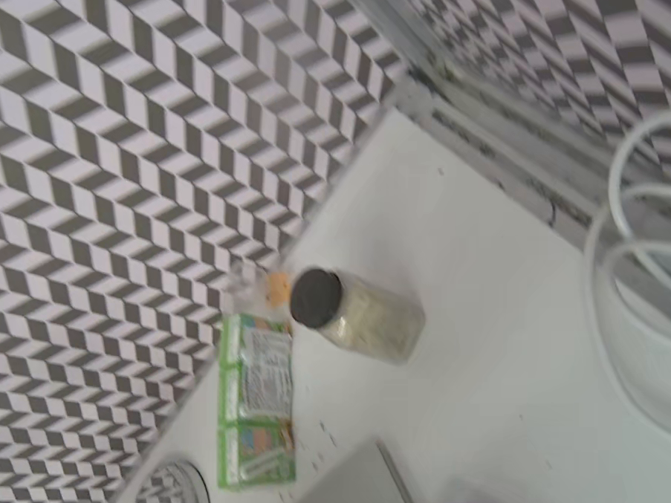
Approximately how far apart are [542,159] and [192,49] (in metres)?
0.30

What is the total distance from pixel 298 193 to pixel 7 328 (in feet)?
1.11

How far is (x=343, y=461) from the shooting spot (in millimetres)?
424

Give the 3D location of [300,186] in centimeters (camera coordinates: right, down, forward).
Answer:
(-4.0, -6.7, 56.1)

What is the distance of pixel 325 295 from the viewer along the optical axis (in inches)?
14.03

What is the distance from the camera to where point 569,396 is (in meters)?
0.34

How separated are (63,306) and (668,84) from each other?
1.734 feet

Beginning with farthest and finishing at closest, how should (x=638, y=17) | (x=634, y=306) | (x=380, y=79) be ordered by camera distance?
(x=380, y=79) → (x=634, y=306) → (x=638, y=17)

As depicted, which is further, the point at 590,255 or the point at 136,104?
the point at 136,104

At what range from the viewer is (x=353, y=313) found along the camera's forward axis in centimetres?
36.3

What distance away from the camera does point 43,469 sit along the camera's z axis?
23.92 inches

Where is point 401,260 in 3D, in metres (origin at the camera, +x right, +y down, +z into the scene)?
(0.058, 0.009, 0.459)

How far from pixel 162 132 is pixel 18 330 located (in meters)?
0.25

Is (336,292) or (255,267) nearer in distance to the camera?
(336,292)

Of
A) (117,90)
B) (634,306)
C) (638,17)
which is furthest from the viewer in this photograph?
(117,90)

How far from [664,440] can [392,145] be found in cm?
31.8

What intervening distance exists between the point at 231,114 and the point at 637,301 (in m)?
0.36

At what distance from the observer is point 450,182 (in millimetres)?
453

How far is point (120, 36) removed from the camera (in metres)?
0.40

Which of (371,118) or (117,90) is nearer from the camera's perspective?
(117,90)

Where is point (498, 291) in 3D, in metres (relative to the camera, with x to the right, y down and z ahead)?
(0.123, 0.030, 0.395)

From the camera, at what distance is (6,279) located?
0.46 metres

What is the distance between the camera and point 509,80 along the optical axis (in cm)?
45.0
